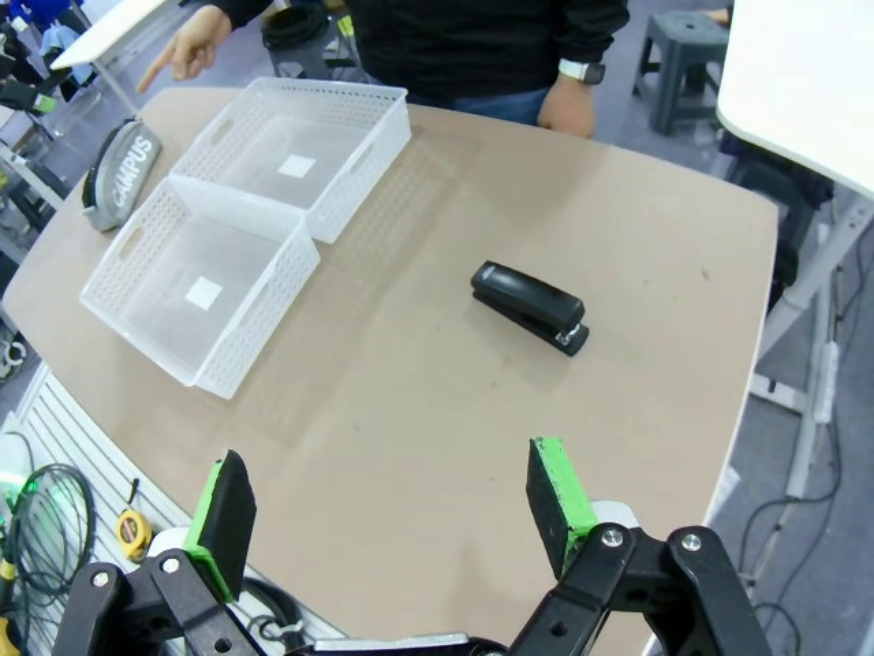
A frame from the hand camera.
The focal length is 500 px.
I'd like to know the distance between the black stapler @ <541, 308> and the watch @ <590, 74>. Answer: In the real scene, the black stapler @ <541, 308> and the watch @ <590, 74> are separated by 14.3 inches, point to point.
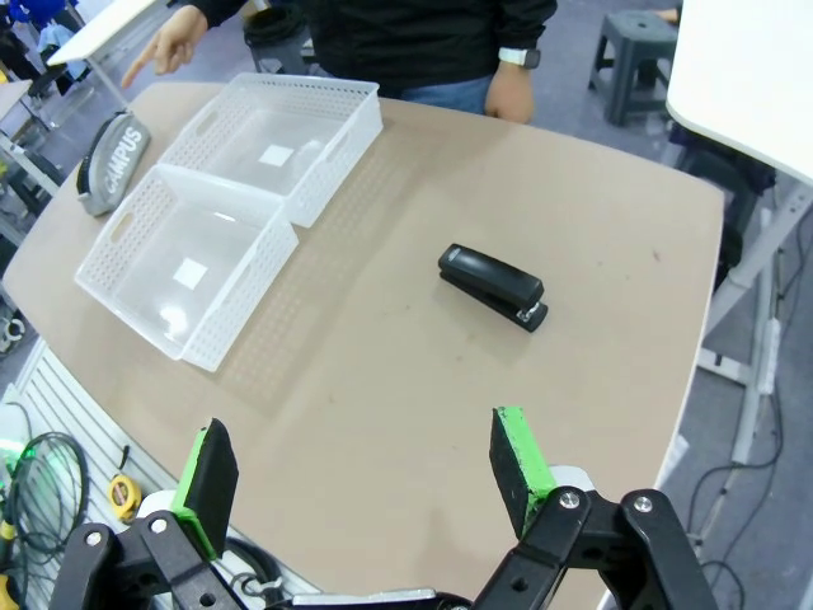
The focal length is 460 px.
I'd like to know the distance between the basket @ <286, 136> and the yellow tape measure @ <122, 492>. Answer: In the real scene, the basket @ <286, 136> and the yellow tape measure @ <122, 492> are separated by 23.7 inches, point to point.
